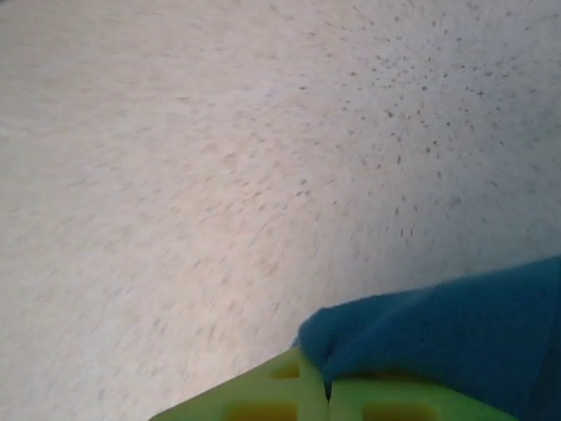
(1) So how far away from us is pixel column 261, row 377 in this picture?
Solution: 7.9 centimeters.
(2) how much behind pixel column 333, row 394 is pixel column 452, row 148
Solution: 23.4 centimeters.
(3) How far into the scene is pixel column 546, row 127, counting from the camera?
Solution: 28.0 centimeters.
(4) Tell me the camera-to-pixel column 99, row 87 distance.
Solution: 46.1 centimeters.
